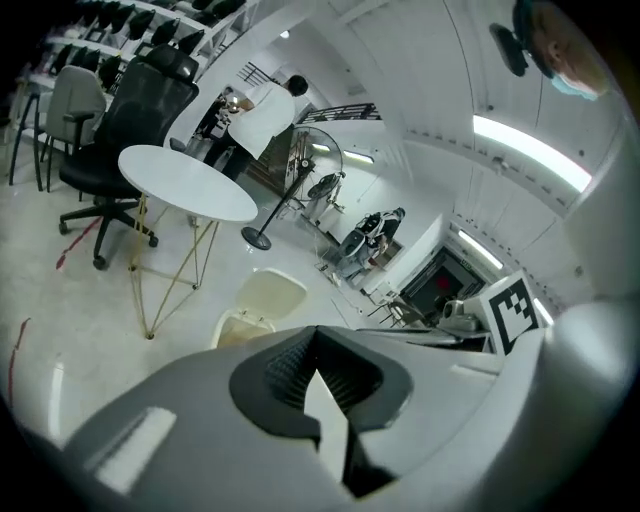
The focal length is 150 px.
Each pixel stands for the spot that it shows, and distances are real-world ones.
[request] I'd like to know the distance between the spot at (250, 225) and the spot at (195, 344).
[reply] My estimate is 173.8 centimetres.
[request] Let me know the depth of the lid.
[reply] Depth: 44.4 centimetres.
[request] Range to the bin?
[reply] Depth: 48.4 centimetres.
